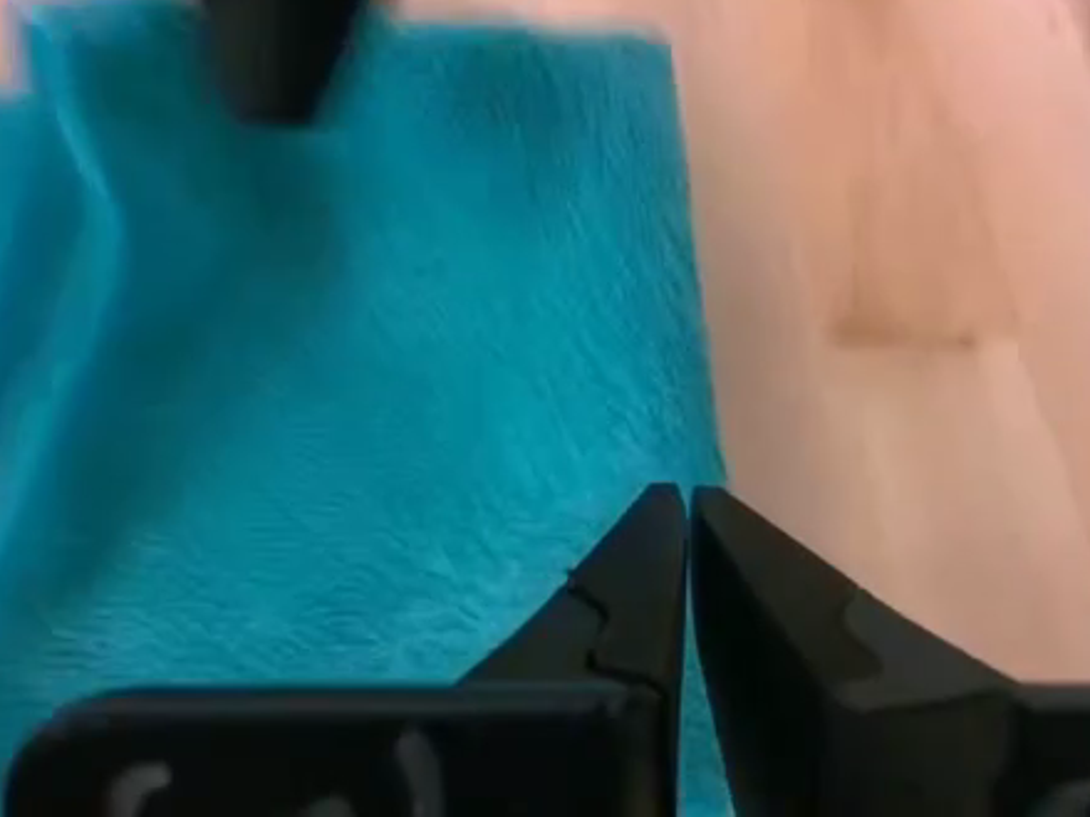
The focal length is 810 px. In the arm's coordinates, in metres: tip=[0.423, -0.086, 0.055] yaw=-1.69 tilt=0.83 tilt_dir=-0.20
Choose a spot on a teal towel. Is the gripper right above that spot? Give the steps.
Teal towel: at (286, 384)
Going straight down, the gripper lands at: (648, 590)
Offset right in the image ~ -0.066 m
Offset up in the image ~ 0.030 m
Image right, in the arm's axes = (cos(yaw), sin(yaw)) = (cos(-1.69), sin(-1.69)) = (-0.119, -0.993)
Image up, in the arm's axes = (-sin(yaw), cos(yaw)) = (0.993, -0.119)
Move = offset right * image right + offset up * image up = -0.066 * (-0.119, -0.993) + 0.030 * (0.993, -0.119) = (0.038, 0.062) m
Goal = tip + move = (0.423, -0.086) + (0.038, 0.062) = (0.461, -0.024) m
Distance to move = sqrt(0.038**2 + 0.062**2) = 0.073 m
Lined up (within 0.02 m)? 0.073 >= 0.02, so no
